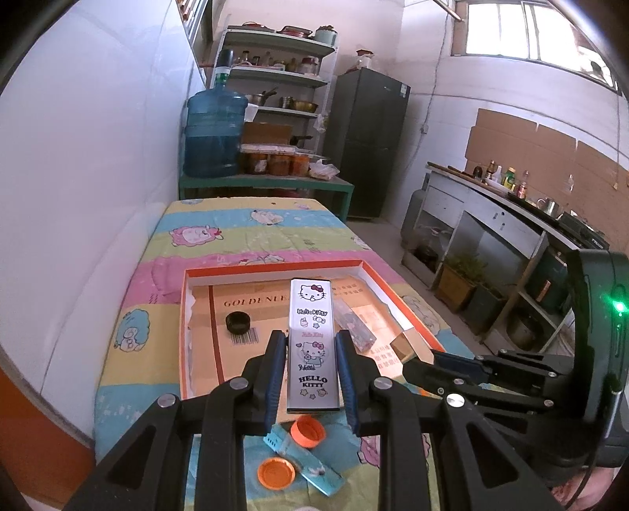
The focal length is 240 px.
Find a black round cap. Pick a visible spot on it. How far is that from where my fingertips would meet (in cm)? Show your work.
Where the fingertips would meet: pixel (310, 337), depth ≈ 13.1 cm
Black round cap: pixel (239, 322), depth ≈ 27.6 cm
Ahead = object depth − fingertip depth = 27.6 − 13.1 = 14.5 cm
Right of the fingertips ≈ -8.6 cm
Down from the fingertips ≈ 2.2 cm
Total distance = √(ahead² + right² + down²) = √(14.5² + (-8.6)² + 2.2²) = 17.0 cm
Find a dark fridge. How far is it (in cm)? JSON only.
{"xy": [370, 102], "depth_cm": 165.0}
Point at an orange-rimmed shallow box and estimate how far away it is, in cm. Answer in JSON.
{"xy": [212, 355], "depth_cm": 24.0}
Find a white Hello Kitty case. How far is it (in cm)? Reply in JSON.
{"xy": [313, 382], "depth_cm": 10.8}
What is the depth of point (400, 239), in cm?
211.0
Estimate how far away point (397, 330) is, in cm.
33.2
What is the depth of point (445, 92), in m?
1.452
